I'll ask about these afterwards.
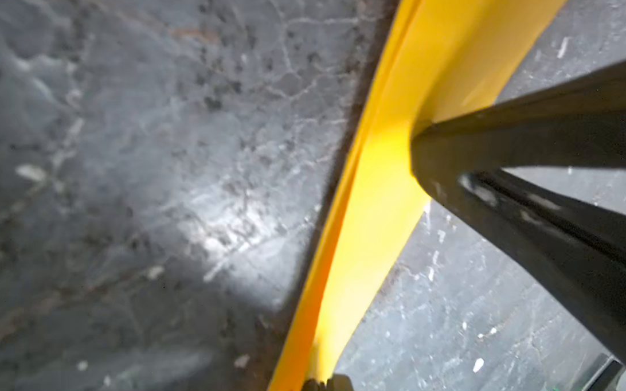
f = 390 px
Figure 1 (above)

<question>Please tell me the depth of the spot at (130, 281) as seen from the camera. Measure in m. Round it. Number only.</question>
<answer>0.07</answer>
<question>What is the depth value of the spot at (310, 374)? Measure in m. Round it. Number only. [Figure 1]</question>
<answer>0.10</answer>
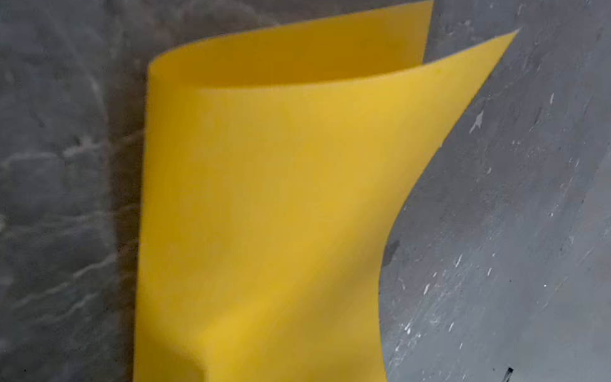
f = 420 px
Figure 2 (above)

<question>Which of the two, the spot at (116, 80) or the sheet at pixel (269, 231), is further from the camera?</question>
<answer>sheet at pixel (269, 231)</answer>
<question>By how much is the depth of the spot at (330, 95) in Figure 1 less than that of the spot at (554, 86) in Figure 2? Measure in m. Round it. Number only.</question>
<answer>0.18</answer>
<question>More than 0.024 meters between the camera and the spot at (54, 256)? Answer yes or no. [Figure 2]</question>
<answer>Yes</answer>
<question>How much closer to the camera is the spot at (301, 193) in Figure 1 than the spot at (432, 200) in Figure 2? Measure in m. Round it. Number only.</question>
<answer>0.09</answer>
